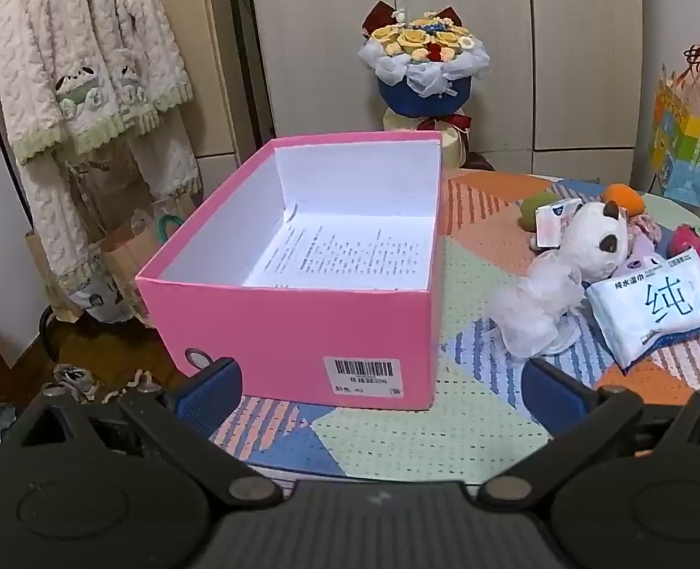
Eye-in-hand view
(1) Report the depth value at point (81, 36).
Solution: 0.738 m
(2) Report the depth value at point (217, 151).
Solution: 1.279 m
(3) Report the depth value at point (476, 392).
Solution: 0.309 m
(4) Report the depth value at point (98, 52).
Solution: 0.802 m
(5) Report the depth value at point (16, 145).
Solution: 0.679 m
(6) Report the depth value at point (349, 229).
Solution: 0.514 m
